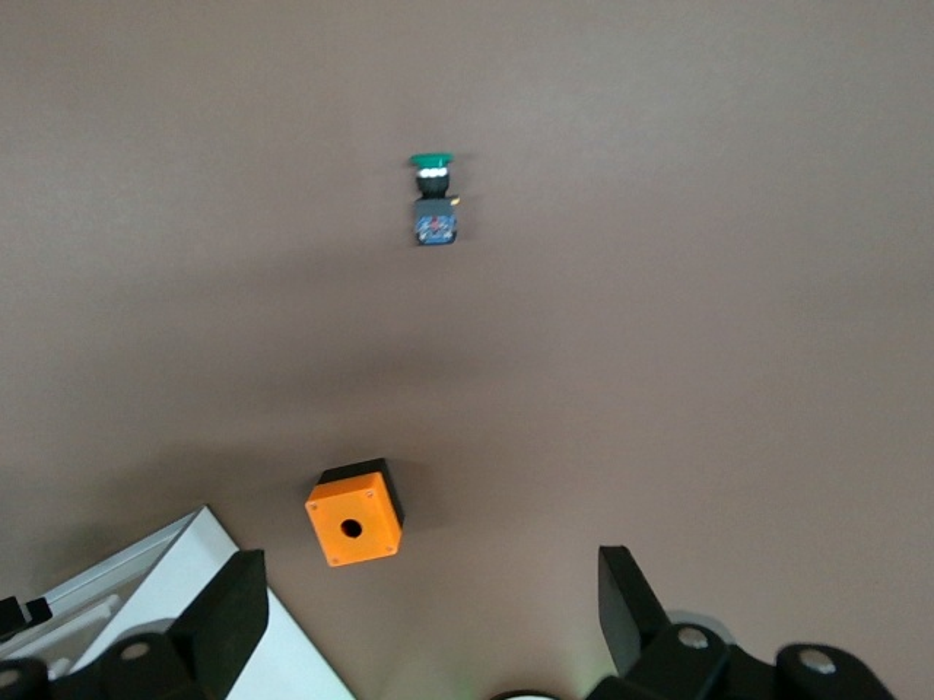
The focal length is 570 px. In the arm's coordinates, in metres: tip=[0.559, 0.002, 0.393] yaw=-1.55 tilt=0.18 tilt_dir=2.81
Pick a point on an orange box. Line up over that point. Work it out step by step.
Orange box: pixel (355, 511)
Going straight down, the gripper lands at: (480, 298)
Error right in the picture ≈ -0.121 m
Error up in the picture ≈ -0.201 m
Picture right, in the arm's axes = (cos(yaw), sin(yaw)) = (cos(-1.55), sin(-1.55)) = (0.021, -1.000)
Picture up, in the arm's axes = (-sin(yaw), cos(yaw)) = (1.000, 0.021)
Move = error right * picture right + error up * picture up = -0.121 * (0.021, -1.000) + (-0.201) * (1.000, 0.021) = (-0.204, 0.117) m
Goal = tip + move = (0.559, 0.002) + (-0.204, 0.117) = (0.355, 0.119) m
Length of the move = sqrt((-0.204)^2 + 0.117^2) = 0.235 m
Lined up before the move (within 0.02 m)? 0.235 >= 0.02, so no
